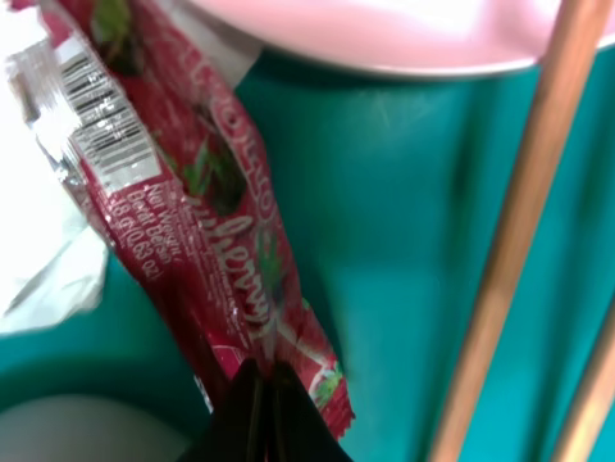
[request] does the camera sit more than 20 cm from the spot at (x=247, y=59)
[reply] No
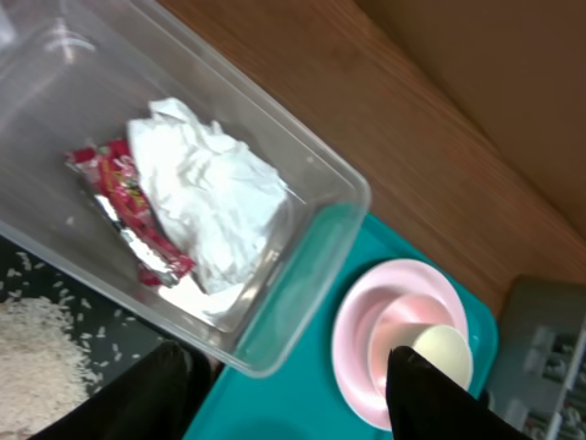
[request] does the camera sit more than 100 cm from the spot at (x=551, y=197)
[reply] No
